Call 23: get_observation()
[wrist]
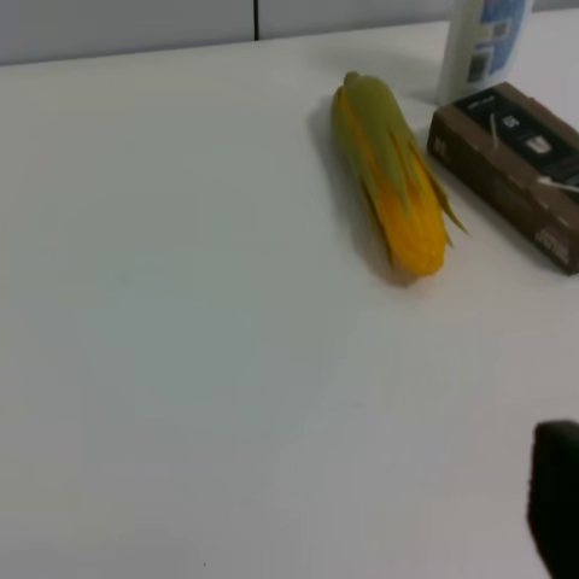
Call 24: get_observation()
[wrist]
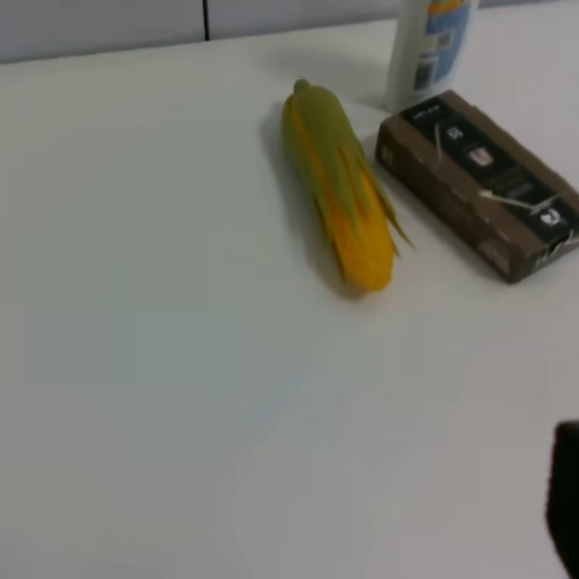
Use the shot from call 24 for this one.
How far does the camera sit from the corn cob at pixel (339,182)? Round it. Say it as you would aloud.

Fifty-three centimetres

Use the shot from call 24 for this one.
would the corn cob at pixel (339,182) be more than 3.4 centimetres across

Yes

